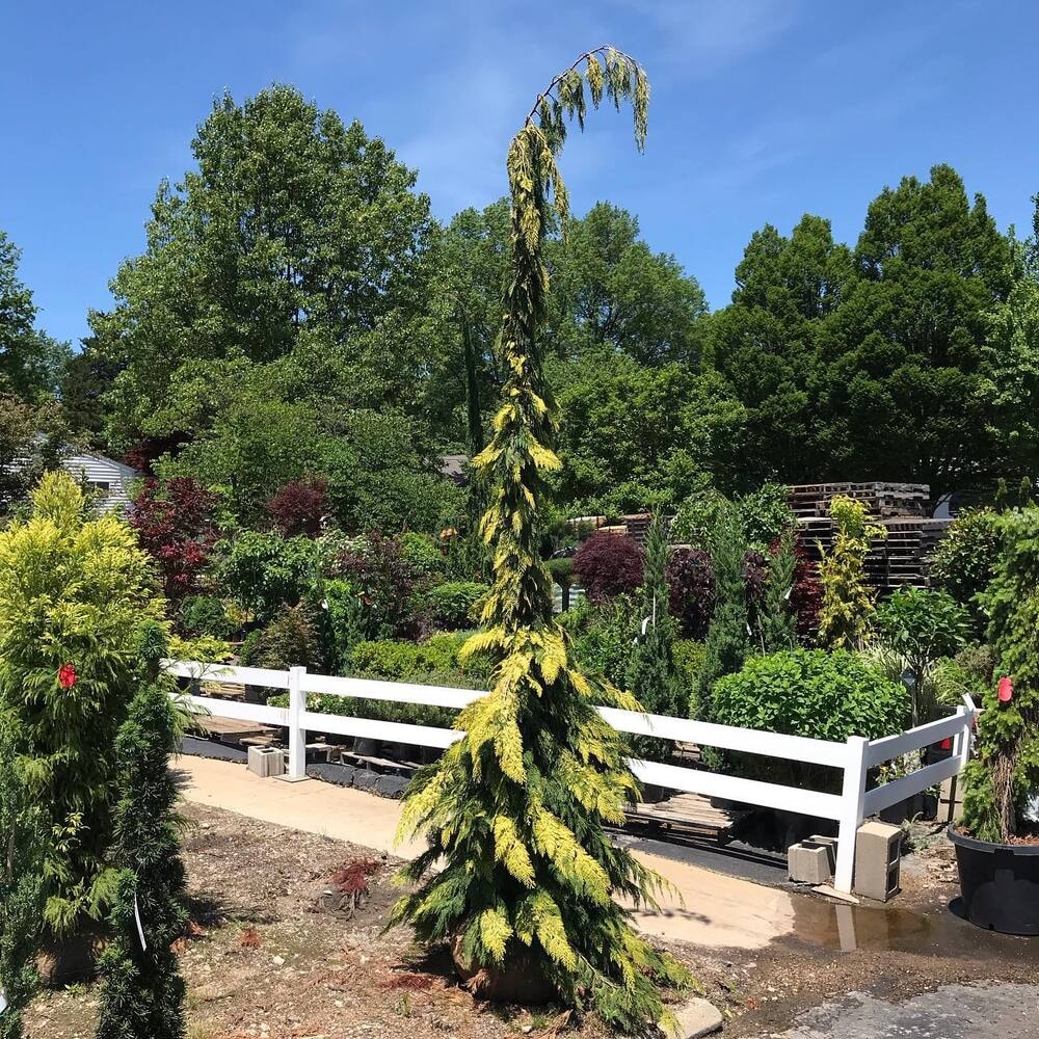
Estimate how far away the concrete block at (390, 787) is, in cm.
978.9
